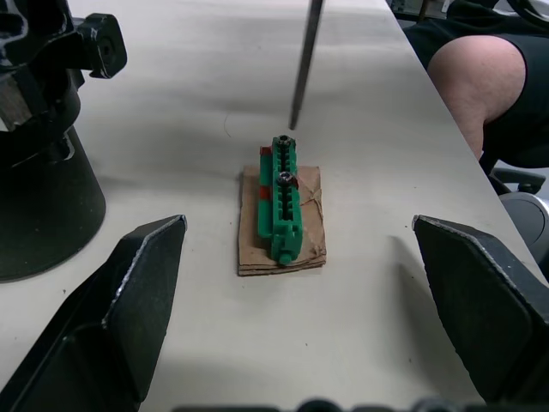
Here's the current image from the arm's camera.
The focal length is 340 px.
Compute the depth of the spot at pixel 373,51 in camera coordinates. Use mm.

235 mm

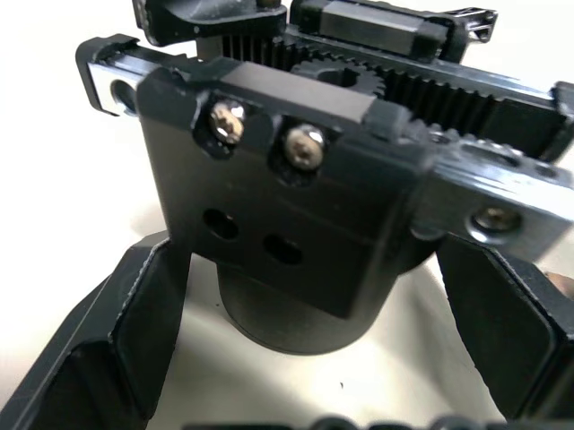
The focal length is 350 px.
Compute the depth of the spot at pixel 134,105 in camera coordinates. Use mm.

61 mm

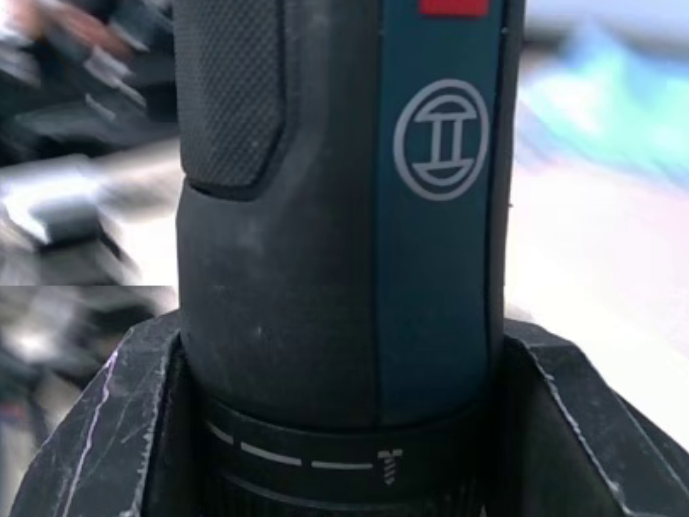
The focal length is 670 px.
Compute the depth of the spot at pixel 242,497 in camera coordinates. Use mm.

75 mm

